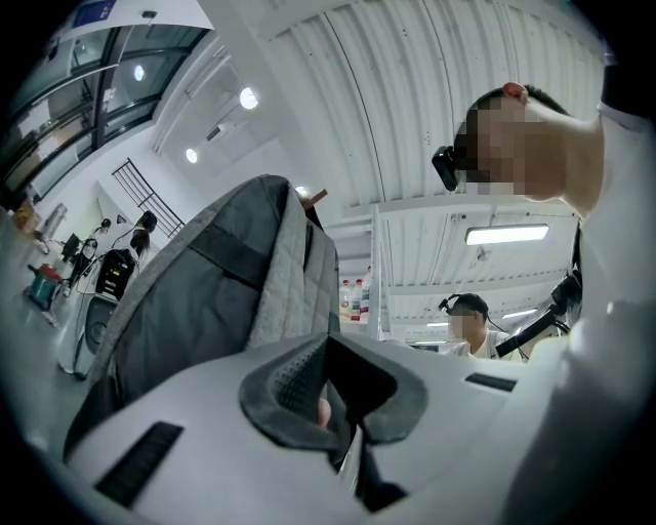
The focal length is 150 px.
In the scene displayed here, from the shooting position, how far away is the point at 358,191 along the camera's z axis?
60.36 inches

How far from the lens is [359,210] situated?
1.621m

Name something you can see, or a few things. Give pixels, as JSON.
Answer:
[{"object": "backpack", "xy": [204, 298]}]

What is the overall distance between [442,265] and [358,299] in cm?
237.1

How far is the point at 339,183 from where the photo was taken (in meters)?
1.499

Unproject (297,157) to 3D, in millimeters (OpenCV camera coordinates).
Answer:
(-290, -996, 1301)

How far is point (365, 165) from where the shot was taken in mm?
1306

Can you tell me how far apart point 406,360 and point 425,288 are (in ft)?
10.451

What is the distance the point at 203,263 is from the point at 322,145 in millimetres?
1490

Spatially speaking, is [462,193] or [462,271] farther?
[462,271]

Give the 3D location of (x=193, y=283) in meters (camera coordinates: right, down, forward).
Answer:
(-0.110, 0.018, 0.102)

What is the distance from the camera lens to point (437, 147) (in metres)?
0.997

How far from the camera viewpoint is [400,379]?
51 millimetres

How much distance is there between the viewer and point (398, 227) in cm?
178.6

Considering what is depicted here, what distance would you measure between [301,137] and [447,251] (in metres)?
2.303

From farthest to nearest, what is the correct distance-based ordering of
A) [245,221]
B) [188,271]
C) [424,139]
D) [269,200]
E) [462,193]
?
[462,193] > [424,139] > [269,200] > [245,221] > [188,271]

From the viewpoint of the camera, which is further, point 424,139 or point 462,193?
point 462,193

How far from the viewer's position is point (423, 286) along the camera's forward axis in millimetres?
2671
